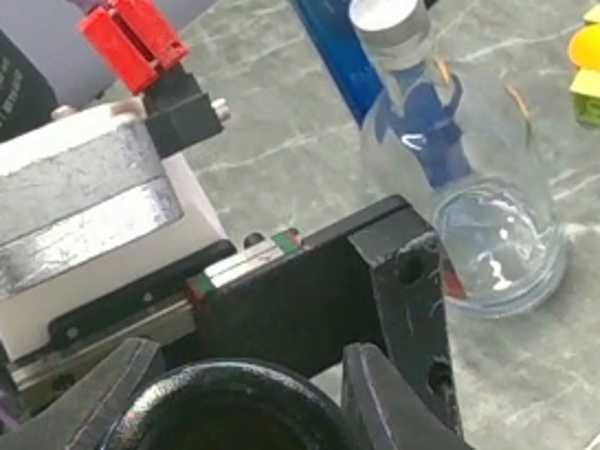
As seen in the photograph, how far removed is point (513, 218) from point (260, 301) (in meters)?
0.317

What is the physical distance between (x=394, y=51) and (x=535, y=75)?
0.276 metres

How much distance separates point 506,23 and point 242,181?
9.06 inches

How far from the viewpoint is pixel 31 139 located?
189mm

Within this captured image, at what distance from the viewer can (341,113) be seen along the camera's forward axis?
729mm

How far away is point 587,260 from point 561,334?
0.172 feet

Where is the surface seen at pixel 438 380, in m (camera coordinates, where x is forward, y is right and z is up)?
(0.254, 0.037, -0.042)

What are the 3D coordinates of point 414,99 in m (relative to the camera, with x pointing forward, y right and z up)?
(0.464, 0.055, 0.060)

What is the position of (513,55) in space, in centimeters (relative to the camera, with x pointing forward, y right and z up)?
(69.7, 15.5, 12.3)

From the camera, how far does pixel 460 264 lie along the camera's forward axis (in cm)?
54.0

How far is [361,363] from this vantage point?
0.428ft

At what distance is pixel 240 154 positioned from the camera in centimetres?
74.7

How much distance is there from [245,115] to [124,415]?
663mm

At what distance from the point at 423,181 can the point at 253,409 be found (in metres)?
0.405

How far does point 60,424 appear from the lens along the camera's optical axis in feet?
0.346

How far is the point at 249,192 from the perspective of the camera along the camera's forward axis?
28.48 inches

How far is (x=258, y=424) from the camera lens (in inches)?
3.91

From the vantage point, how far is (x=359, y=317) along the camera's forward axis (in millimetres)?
246
